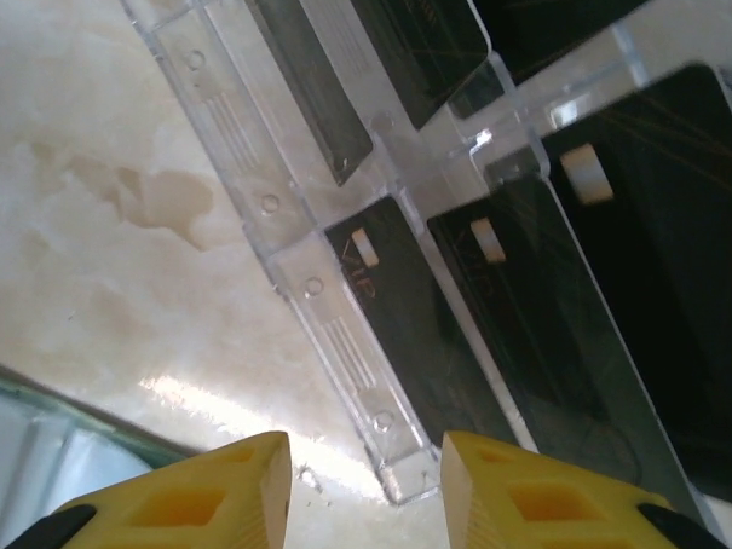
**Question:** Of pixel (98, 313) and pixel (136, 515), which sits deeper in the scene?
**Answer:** pixel (98, 313)

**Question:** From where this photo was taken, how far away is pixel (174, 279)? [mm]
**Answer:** 192

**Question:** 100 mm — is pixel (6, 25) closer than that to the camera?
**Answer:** No

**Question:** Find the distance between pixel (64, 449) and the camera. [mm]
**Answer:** 195

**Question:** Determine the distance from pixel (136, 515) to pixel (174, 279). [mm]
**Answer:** 140

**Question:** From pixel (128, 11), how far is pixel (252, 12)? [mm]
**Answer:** 48

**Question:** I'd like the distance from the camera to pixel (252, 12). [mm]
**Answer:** 178

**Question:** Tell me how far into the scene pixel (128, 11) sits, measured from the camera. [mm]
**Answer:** 180

